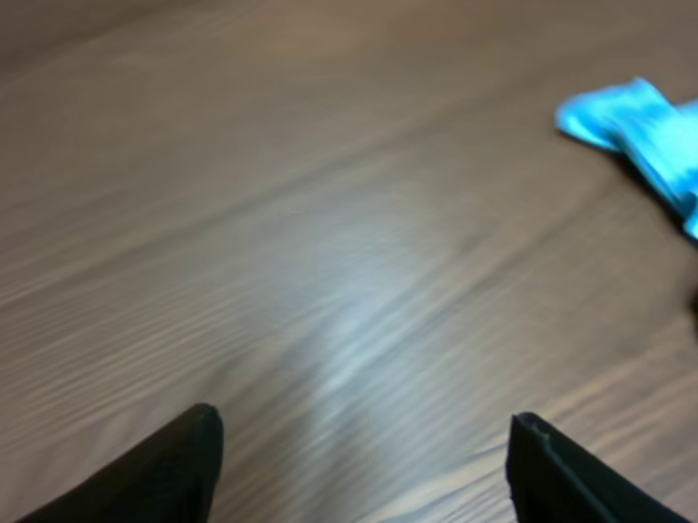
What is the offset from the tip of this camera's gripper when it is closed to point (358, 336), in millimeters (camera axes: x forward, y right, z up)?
(211, 3, -14)

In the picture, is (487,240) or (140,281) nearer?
(140,281)

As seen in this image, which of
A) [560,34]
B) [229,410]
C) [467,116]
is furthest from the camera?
[560,34]

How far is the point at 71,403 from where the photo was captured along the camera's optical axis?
283 mm

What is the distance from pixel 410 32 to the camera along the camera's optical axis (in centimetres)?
37.2

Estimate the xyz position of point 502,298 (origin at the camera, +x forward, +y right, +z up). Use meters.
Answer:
(0.320, 0.106, -0.025)

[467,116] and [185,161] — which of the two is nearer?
[185,161]

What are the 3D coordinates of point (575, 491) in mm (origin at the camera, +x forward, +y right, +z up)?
(65, 32, -33)

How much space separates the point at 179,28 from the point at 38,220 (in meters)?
0.171

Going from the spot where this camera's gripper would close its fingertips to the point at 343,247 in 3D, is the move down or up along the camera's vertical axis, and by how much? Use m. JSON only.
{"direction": "up", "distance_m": 0.043}

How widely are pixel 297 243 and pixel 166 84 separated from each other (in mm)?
151

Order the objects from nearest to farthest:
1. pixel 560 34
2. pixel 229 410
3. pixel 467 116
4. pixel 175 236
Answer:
pixel 229 410
pixel 175 236
pixel 467 116
pixel 560 34

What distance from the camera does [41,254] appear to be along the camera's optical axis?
0.304 meters

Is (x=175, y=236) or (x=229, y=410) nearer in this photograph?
(x=229, y=410)

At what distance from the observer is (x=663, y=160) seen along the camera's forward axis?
0.338 meters

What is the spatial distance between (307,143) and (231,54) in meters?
0.091

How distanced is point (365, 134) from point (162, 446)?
300mm

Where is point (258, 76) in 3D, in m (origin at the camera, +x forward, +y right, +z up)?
(0.351, -0.067, 0.137)

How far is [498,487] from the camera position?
288 millimetres

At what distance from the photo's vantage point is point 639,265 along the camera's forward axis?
0.335 meters

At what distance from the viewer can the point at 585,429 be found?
0.301 m

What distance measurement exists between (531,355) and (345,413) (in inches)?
5.12

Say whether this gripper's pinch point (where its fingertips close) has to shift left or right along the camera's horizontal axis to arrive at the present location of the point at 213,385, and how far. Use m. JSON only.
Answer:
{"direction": "left", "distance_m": 0.086}

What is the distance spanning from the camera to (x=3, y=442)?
0.901 ft

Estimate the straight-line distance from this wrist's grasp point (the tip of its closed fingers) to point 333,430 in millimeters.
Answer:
207

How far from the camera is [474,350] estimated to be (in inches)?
12.18

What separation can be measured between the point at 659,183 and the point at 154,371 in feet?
1.223
